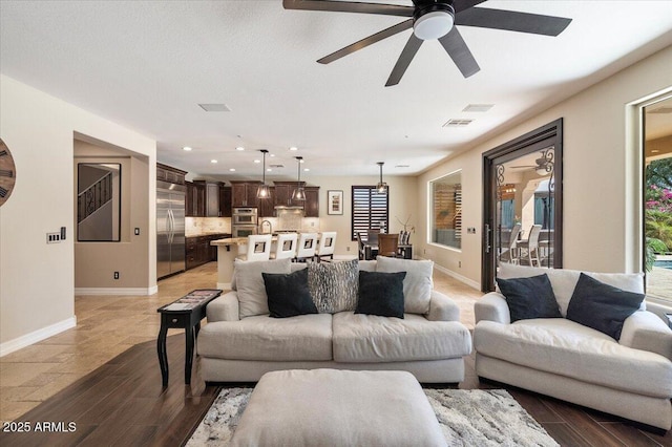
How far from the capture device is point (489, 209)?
559 cm

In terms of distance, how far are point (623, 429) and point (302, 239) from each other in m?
4.81

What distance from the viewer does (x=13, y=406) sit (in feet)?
7.38

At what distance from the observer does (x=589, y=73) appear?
3014 mm

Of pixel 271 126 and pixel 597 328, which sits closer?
pixel 597 328

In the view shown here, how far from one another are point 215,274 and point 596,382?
704 cm

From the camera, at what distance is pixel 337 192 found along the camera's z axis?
996 cm

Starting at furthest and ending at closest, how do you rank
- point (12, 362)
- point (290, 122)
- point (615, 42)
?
point (290, 122)
point (12, 362)
point (615, 42)

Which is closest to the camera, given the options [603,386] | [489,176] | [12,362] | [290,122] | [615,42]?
[603,386]

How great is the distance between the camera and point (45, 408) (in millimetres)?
2219

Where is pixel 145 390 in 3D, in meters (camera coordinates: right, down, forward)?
(-1.49, 1.31, 2.46)

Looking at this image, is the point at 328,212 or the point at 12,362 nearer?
the point at 12,362

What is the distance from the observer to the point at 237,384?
2.54 m

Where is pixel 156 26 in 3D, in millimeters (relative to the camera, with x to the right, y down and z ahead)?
(-1288, -1417, 2270)

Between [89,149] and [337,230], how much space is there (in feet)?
20.9

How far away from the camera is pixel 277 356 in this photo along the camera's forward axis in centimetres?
242

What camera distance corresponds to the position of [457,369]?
2488 millimetres

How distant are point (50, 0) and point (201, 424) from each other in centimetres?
288

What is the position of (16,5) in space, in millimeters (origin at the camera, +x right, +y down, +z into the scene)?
(-2101, -1432, 2072)

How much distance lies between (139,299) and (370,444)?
5.16 meters

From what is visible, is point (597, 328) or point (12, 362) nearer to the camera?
point (597, 328)

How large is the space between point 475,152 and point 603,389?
4750 millimetres

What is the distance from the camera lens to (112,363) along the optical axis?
2.91 metres
